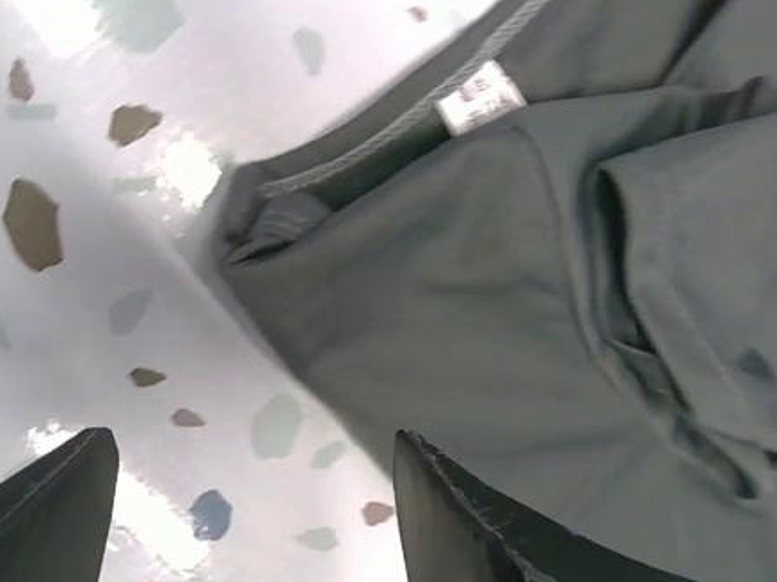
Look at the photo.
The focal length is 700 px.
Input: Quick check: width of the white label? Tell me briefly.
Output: To fit around the white label, the fingers should spread 12 mm.
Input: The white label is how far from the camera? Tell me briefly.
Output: The depth of the white label is 189 mm.
